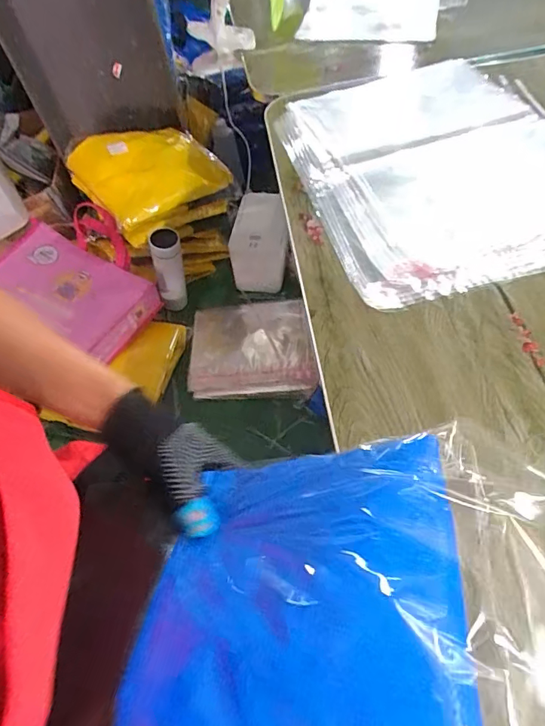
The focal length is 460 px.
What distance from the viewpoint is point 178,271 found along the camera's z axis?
1029 millimetres

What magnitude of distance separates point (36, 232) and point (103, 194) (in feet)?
0.67

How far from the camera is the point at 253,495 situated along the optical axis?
12.90 inches

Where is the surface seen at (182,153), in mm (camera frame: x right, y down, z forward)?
(-188, -440, 969)

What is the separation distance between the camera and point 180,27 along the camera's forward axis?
4.021 ft

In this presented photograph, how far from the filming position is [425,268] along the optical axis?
1.773 ft

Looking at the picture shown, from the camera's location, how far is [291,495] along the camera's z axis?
1.026ft

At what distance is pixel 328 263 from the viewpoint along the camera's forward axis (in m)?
0.56

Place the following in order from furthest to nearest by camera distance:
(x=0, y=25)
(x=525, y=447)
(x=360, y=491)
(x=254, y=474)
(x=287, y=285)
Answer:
(x=287, y=285) > (x=0, y=25) > (x=525, y=447) > (x=254, y=474) > (x=360, y=491)

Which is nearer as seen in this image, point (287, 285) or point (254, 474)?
point (254, 474)

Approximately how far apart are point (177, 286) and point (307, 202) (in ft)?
1.65

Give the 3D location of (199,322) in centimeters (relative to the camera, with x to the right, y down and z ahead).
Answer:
(-17.1, -9.6, 109.0)

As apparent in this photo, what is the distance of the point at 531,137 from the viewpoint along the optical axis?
2.170ft

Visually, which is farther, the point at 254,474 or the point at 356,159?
the point at 356,159

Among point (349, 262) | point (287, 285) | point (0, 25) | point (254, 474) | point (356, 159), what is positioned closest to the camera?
point (254, 474)

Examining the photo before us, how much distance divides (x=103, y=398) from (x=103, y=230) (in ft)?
2.30

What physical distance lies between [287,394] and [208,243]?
0.43m

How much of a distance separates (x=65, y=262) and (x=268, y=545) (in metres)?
0.92

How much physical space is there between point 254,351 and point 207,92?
0.65 m

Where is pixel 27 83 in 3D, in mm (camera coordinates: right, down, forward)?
(-470, -537, 889)

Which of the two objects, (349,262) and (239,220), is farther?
(239,220)

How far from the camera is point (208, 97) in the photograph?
112.7 centimetres

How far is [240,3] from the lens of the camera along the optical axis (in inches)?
35.99
